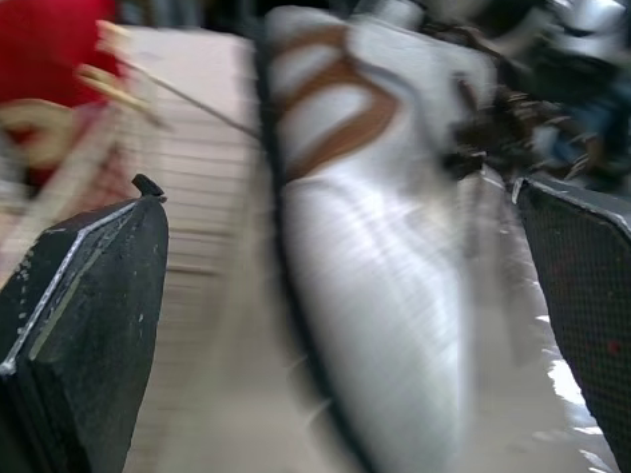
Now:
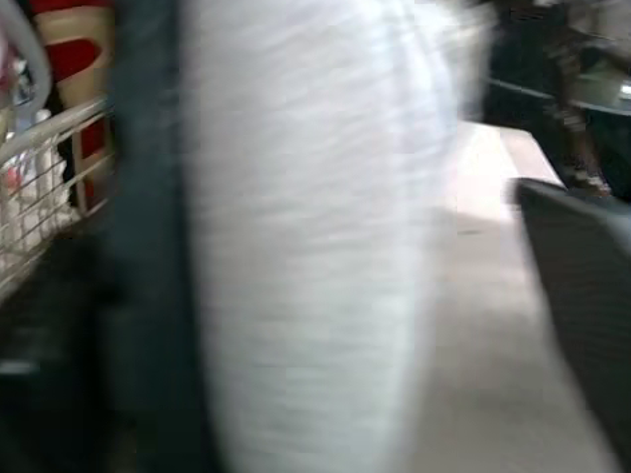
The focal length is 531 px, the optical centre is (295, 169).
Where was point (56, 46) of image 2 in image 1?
[11, 130]
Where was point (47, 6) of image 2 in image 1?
out of view
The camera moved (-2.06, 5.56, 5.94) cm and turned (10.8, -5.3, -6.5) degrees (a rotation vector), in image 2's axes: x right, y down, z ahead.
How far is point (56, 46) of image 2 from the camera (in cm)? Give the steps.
Match in image 1: (11, 130)
Lens distortion: small
Without the rotation = (11, 130) rotated by (-10.8, 5.3, 6.5) degrees = (72, 202)
Parallax in y = 202 - 46 = 156 px
Pixels from centre = 202 - 169 = 33 px
Depth = (focal length * move down - pixels from centre * move ahead) / parallax = (531 * 5.56 - 33 * 5.94) / 156 = (2952.36 - 196.02) / 156 = 2756.34 / 156 = 17.7 cm
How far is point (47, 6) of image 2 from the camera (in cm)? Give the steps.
Match in image 1: out of view, so can't triangulate
Depth: about 17.1 cm
